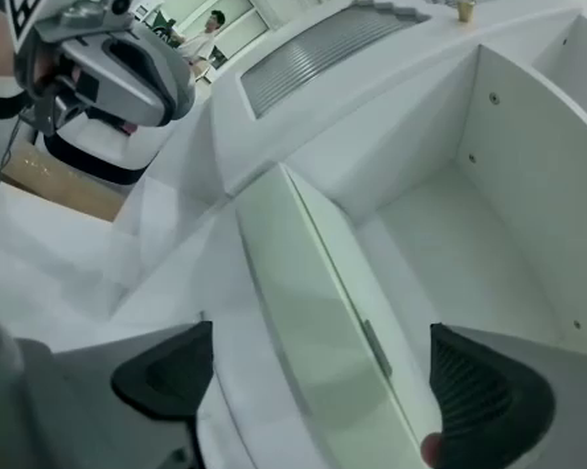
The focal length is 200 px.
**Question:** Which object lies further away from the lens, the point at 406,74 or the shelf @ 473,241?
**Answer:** the shelf @ 473,241

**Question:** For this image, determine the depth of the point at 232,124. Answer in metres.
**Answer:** 0.227 m

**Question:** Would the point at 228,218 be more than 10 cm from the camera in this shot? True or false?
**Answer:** true

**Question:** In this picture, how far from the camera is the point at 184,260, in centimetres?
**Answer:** 27.8 cm

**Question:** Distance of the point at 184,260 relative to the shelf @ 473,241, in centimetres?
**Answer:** 46.3 cm

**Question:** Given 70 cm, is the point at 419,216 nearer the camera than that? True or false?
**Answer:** true

